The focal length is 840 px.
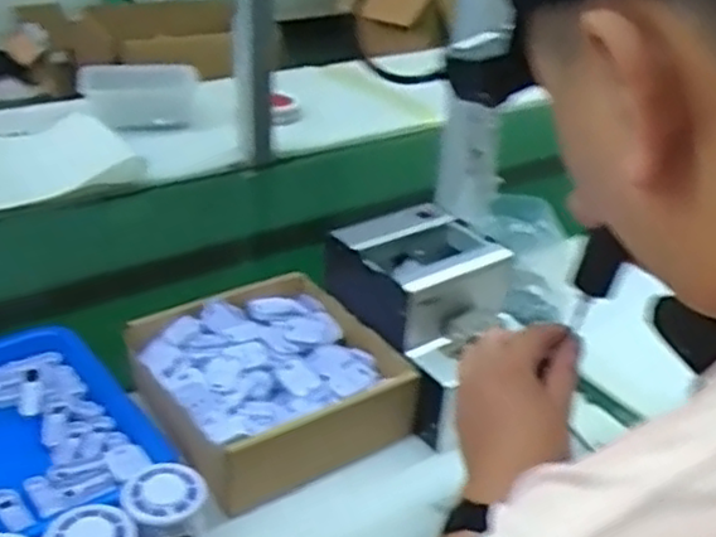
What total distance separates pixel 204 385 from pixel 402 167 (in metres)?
0.675

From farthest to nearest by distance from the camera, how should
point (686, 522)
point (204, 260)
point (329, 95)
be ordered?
1. point (329, 95)
2. point (204, 260)
3. point (686, 522)

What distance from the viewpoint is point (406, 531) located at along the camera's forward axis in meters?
0.660

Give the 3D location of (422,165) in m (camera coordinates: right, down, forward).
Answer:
(0.103, -0.160, 1.325)

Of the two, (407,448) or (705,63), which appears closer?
(705,63)

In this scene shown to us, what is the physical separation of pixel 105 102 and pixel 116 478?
82.4 cm

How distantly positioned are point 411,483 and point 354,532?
0.223 ft

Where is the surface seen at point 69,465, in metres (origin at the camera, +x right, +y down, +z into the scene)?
(-0.236, 0.162, 0.695)

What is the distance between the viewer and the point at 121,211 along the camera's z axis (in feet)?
3.929

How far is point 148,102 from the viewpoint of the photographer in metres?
1.337

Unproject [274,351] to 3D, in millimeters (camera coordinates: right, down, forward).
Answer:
(-78, 77, 784)

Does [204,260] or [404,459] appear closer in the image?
[404,459]

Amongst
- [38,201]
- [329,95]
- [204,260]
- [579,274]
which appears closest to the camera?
[579,274]

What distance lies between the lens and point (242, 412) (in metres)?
0.718

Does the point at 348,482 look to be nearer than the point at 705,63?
No

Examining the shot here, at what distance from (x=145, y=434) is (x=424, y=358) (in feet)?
0.820

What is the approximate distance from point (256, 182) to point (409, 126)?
308 millimetres

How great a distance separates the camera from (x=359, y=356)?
2.531 ft

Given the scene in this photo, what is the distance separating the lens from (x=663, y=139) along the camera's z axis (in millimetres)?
304

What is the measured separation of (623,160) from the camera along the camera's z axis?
0.319 metres

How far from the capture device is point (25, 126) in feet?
4.560

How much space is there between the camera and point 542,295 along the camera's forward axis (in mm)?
883

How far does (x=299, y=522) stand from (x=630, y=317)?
0.988 ft
